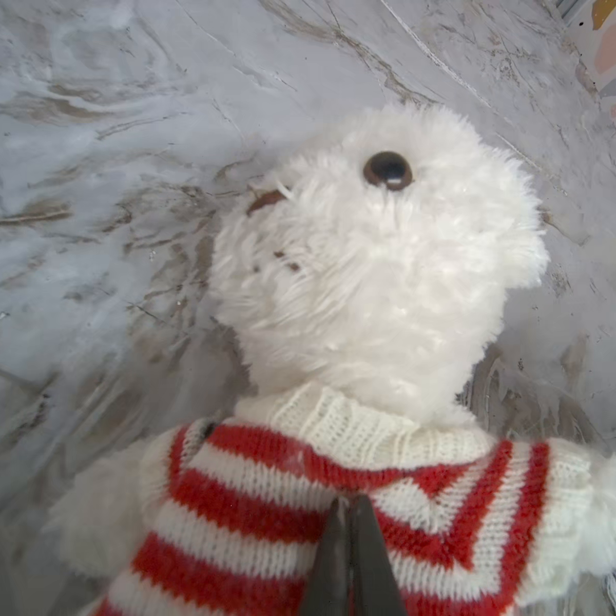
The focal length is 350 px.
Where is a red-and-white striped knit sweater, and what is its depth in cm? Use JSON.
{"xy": [480, 505], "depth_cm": 10.1}
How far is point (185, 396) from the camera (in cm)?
17.0
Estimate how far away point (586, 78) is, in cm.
53.1
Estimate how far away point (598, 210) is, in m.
0.413
